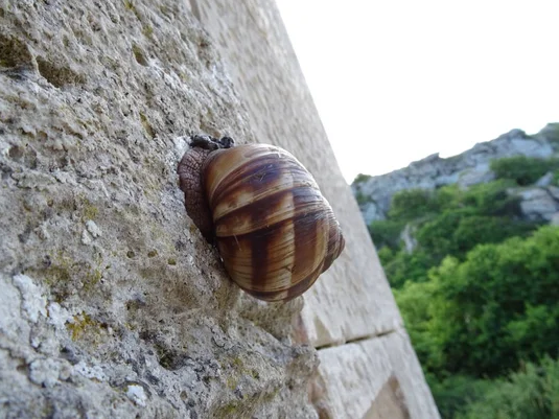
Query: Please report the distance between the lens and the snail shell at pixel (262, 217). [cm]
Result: 15.0 centimetres
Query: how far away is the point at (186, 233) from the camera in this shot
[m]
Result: 0.151 metres
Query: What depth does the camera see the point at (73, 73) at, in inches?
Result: 5.9 inches
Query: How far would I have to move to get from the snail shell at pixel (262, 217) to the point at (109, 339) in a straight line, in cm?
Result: 4.4 centimetres
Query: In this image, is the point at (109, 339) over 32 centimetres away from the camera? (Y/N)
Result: N
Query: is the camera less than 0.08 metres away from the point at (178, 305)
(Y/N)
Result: N
